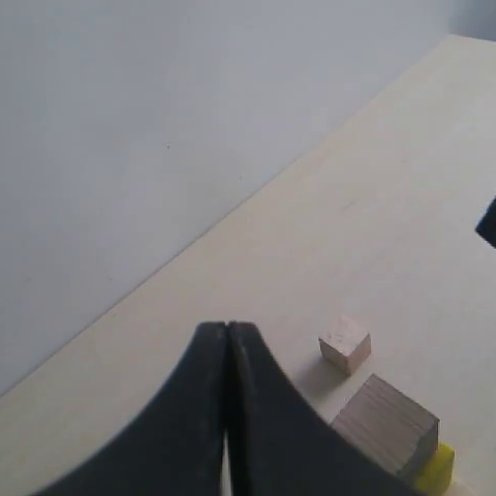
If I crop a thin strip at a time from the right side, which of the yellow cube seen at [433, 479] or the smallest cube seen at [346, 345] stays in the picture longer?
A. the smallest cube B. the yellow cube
A.
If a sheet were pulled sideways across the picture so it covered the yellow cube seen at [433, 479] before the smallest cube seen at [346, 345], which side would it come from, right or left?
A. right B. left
A.
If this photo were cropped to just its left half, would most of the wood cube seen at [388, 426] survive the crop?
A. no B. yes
A.
